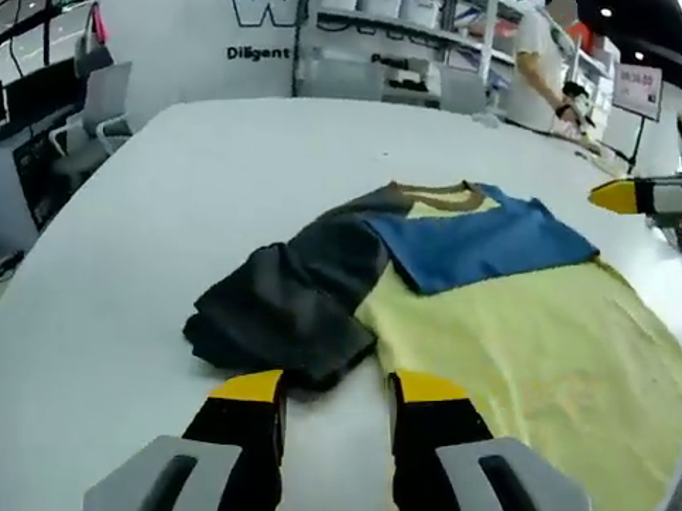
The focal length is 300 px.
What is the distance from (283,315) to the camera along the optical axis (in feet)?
0.52

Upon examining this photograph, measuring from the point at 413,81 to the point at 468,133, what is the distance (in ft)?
6.14

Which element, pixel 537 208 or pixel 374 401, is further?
pixel 537 208

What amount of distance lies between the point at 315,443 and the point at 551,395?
0.15 m

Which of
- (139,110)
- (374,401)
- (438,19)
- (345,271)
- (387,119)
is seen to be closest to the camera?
(374,401)

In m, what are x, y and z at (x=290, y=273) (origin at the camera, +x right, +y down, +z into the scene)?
(-0.032, 0.011, 0.186)

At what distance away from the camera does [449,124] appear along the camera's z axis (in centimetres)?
81.0

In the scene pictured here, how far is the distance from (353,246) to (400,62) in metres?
2.91

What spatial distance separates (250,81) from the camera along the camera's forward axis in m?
2.13

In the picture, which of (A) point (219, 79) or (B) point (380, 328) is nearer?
(B) point (380, 328)

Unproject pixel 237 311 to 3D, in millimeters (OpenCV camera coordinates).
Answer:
(-56, 31, 156)

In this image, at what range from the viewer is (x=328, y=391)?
14.9cm

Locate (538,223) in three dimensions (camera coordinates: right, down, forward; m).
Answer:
(0.255, -0.038, 0.324)

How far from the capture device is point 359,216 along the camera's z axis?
0.27 metres

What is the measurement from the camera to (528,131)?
3.738 ft

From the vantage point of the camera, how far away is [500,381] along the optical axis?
0.510 feet

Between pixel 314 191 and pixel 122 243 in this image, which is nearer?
pixel 122 243

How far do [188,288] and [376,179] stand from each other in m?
0.27

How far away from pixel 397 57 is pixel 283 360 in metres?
3.02

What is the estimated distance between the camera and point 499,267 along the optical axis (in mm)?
245

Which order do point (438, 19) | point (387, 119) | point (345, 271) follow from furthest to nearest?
1. point (438, 19)
2. point (387, 119)
3. point (345, 271)

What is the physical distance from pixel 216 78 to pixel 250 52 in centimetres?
35.4

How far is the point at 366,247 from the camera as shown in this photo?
232mm
